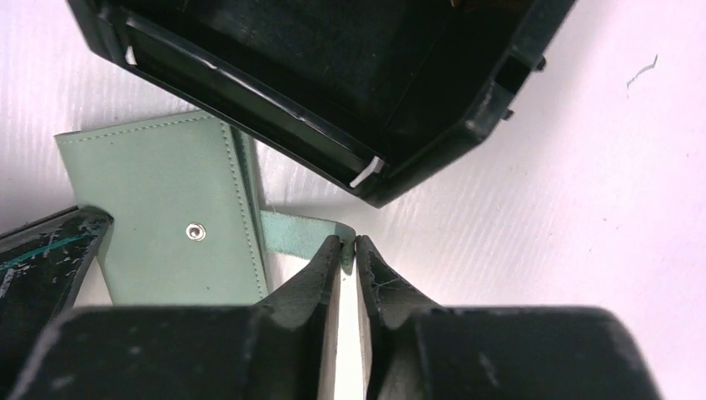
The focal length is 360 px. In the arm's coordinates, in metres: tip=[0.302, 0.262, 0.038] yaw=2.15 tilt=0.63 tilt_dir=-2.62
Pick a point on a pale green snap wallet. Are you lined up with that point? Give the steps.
Pale green snap wallet: at (157, 170)
Spot straight below the gripper: (345, 220)
Gap right in the picture: about -0.084 m
Gap up in the picture: about 0.026 m
Picture right, in the arm's axes = (cos(yaw), sin(yaw)) = (cos(2.15), sin(2.15)) = (-0.547, 0.837)
Picture up, in the arm's axes = (-sin(yaw), cos(yaw)) = (-0.837, -0.547)
Move = gap right * picture right + gap up * picture up = -0.084 * (-0.547, 0.837) + 0.026 * (-0.837, -0.547) = (0.024, -0.085) m
New position = tip + move = (0.302, 0.262) + (0.024, -0.085) = (0.326, 0.177) m
Distance to move = sqrt(0.024^2 + (-0.085)^2) = 0.088 m
Lined up (within 0.02 m)? 0.088 >= 0.02, so no
